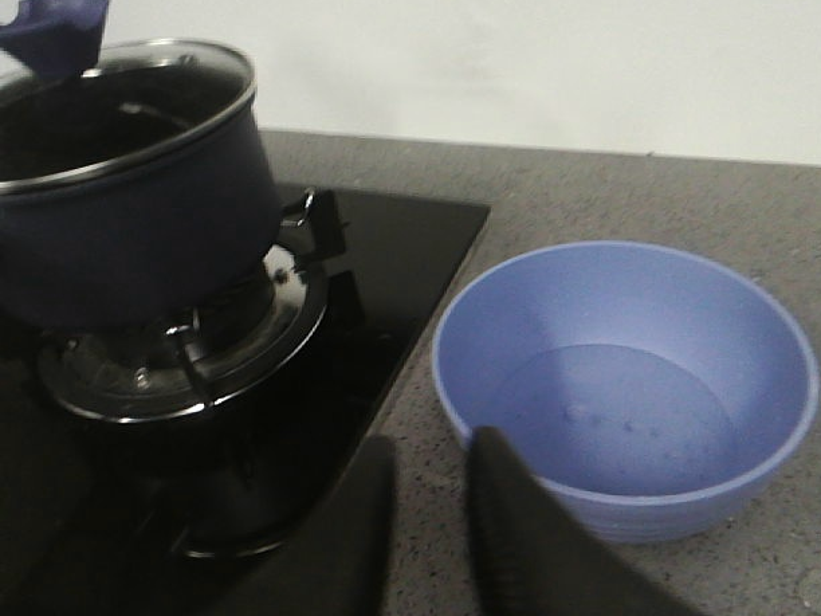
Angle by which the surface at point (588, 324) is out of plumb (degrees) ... 23
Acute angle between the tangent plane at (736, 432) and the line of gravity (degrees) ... 38
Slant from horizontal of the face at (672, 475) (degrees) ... 8
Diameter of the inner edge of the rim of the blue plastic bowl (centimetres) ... 14.1
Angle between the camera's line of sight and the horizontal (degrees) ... 40
